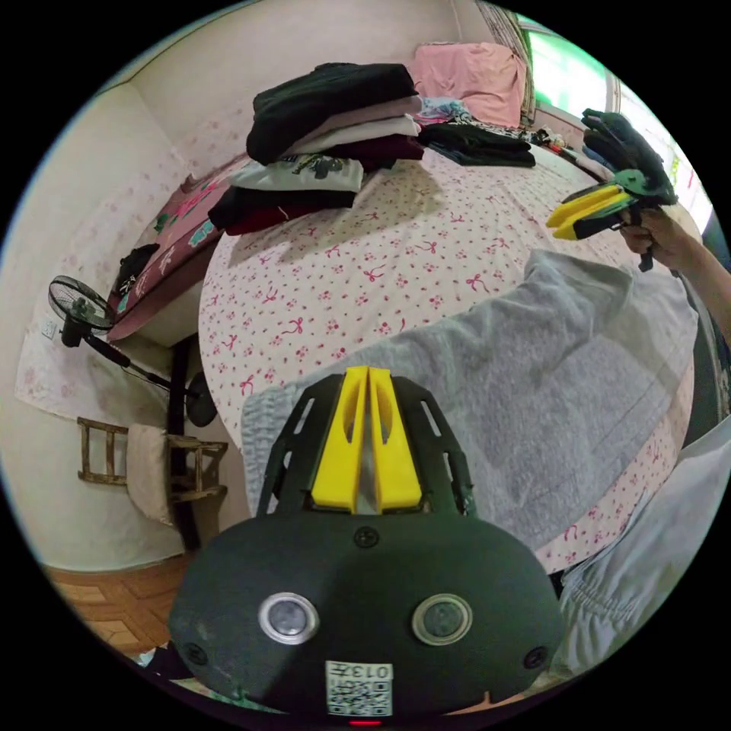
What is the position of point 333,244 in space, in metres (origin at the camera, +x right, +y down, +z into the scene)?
(-0.081, -0.278, 0.425)

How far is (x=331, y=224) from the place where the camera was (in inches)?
17.76

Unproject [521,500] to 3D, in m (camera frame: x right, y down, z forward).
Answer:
(0.179, 0.153, 0.187)

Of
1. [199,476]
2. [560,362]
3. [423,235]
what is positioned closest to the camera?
[560,362]

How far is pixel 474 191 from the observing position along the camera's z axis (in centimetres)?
41.7

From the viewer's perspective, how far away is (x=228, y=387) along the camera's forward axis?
1.216ft

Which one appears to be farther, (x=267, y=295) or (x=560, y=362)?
(x=267, y=295)

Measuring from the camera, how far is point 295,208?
0.437 meters

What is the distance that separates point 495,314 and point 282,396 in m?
0.314

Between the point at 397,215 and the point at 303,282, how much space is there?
10.65 inches

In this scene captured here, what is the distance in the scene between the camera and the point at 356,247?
0.408 meters

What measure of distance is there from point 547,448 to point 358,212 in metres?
0.607

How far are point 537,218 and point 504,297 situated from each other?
364 millimetres

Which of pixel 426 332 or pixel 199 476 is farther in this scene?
pixel 199 476

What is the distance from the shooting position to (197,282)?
3.513ft

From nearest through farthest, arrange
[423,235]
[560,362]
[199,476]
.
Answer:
[560,362], [423,235], [199,476]

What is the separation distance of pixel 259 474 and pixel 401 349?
0.237 m

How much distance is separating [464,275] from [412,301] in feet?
0.377

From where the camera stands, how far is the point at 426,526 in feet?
0.158

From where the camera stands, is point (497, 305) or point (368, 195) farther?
point (368, 195)

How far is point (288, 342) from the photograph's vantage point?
1.210 feet

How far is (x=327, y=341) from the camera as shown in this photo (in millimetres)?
353

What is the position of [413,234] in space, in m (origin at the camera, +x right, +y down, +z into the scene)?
(0.091, -0.285, 0.393)
